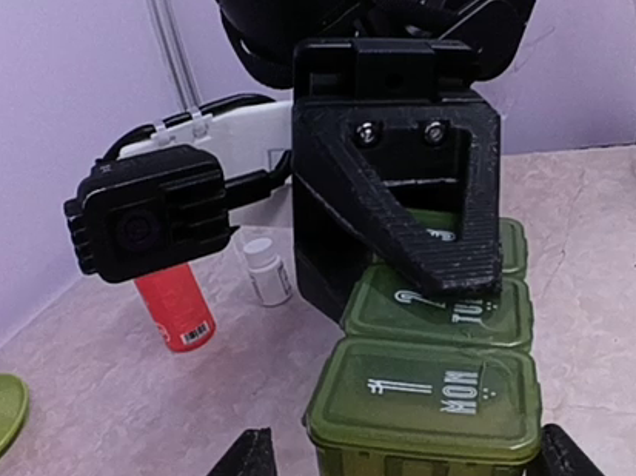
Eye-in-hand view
Q: If the arm picks up the red bottle at pixel (x=171, y=296) and sets it down on the small white bottle at pixel (x=267, y=273), is its sideways motion in the image rightward?
(A) no
(B) yes
A: B
Q: Suppose a light puff of air blows the small white bottle at pixel (x=267, y=273) slightly toward the camera's left. Do the small white bottle at pixel (x=267, y=273) and the red bottle at pixel (x=171, y=296) end up further apart or closer together?
(A) further apart
(B) closer together
A: B
